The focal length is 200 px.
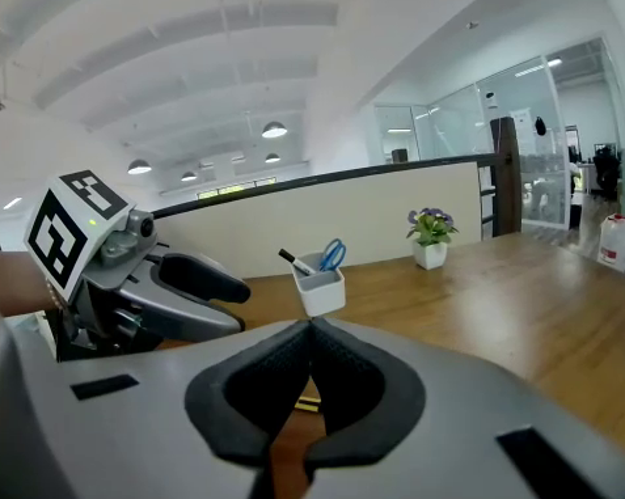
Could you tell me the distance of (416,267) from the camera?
1.572 feet

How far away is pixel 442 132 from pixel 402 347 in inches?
174.05

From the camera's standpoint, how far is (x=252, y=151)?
15.430 feet

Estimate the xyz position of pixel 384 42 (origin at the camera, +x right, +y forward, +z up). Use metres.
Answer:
(0.818, 1.402, 2.264)

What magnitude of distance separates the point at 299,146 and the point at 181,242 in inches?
198.96

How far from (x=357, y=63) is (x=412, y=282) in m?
3.073

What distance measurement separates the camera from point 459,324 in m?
0.270

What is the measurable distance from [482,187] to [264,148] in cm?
502.8

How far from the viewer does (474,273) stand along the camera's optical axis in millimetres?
377

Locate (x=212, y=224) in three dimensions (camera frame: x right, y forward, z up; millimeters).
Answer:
(-325, 601, 75)

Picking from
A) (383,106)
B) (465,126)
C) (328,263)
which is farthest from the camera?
(383,106)

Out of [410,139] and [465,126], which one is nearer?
[465,126]

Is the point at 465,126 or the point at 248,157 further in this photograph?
the point at 248,157

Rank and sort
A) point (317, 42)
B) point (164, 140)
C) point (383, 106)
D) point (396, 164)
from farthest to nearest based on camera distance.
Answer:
1. point (164, 140)
2. point (383, 106)
3. point (317, 42)
4. point (396, 164)

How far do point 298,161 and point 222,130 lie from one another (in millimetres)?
2140

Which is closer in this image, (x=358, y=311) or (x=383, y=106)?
(x=358, y=311)

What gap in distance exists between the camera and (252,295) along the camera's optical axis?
52.2cm

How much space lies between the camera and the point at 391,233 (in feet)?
2.418

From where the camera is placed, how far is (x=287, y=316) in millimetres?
405

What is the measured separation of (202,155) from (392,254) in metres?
5.579

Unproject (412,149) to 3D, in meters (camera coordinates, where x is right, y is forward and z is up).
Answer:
(1.963, 3.287, 1.897)

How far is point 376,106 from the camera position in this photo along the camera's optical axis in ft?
9.677

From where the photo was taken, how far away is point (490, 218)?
1.032 metres
